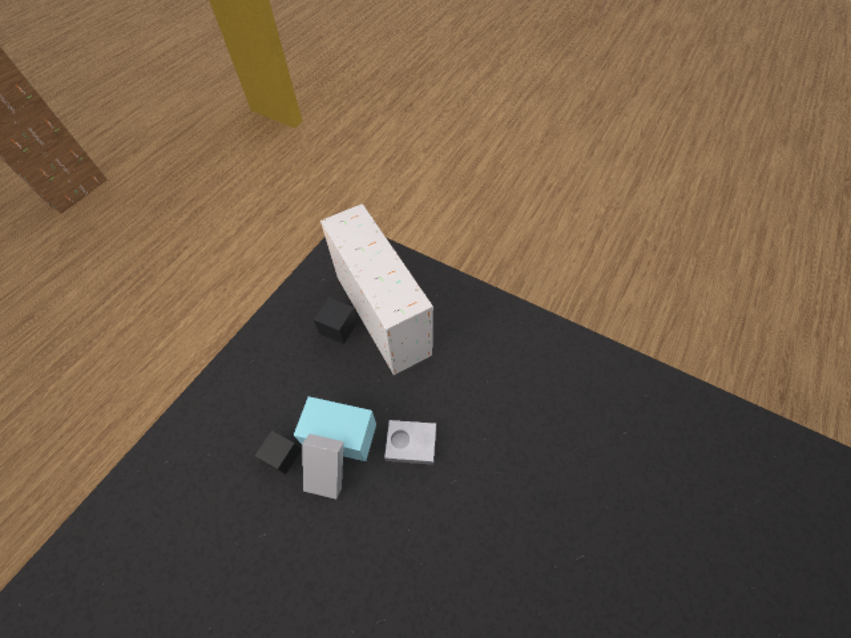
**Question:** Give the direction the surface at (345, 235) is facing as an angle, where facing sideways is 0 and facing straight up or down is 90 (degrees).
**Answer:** 90

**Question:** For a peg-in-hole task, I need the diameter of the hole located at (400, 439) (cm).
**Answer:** 3.1

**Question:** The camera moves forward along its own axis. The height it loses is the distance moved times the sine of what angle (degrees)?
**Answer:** 59

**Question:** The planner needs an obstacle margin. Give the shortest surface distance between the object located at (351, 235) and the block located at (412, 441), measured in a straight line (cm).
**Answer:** 9.0

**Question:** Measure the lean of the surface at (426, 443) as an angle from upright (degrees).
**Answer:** 90

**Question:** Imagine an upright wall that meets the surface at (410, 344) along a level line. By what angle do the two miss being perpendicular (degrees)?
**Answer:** 90

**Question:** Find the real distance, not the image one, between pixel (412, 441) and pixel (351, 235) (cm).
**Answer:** 35.8

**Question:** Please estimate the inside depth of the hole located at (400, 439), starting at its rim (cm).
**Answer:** 1.8

